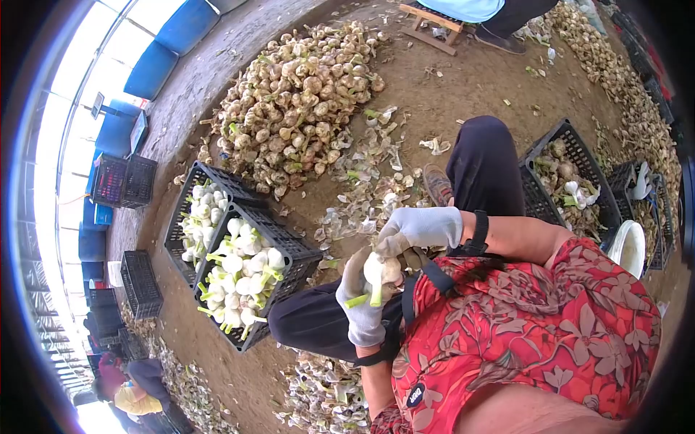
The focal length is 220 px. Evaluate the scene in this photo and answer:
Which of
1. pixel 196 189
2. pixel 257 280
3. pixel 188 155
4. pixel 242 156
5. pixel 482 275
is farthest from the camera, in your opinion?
pixel 188 155

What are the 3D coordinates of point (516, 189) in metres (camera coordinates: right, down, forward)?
(0.260, -0.038, 0.292)

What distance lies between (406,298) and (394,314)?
43mm

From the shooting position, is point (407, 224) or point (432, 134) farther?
point (432, 134)

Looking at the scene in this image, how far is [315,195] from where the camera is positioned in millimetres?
797

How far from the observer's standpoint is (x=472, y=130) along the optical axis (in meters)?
0.304

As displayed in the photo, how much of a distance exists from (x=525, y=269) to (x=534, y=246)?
3.7 cm

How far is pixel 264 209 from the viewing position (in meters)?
0.781

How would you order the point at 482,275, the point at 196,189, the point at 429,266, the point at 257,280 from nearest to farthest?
the point at 482,275, the point at 429,266, the point at 257,280, the point at 196,189

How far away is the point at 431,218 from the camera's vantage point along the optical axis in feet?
0.909

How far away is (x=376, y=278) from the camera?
285mm

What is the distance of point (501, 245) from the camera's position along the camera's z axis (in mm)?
264

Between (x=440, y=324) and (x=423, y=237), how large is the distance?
0.128 meters

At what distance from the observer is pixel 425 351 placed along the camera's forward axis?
237mm

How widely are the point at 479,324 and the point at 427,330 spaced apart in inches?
3.50

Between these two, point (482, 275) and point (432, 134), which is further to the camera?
point (432, 134)

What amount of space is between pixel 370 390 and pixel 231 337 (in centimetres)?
54.3

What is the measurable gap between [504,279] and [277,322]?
1.314ft

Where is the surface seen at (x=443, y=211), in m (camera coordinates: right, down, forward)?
(0.113, -0.001, 0.276)

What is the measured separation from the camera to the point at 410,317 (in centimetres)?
38.9

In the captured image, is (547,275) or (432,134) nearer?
(547,275)

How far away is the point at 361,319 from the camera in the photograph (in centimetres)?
29.8

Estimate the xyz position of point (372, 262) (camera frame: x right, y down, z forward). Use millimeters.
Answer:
(21, 68, 297)
